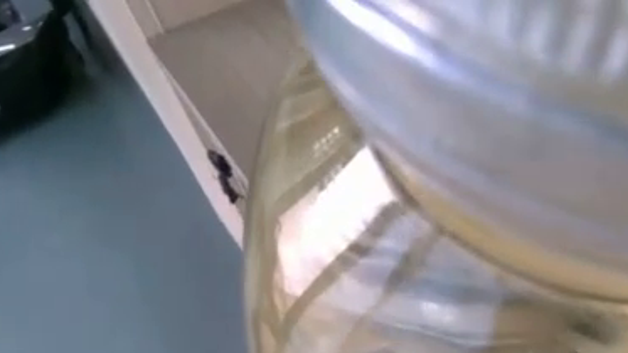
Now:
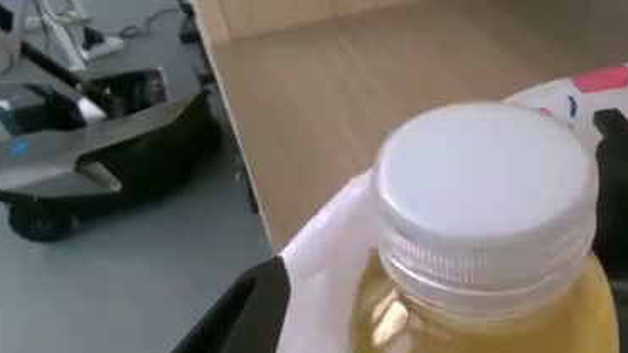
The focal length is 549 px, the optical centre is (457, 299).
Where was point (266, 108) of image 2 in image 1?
[222, 98]
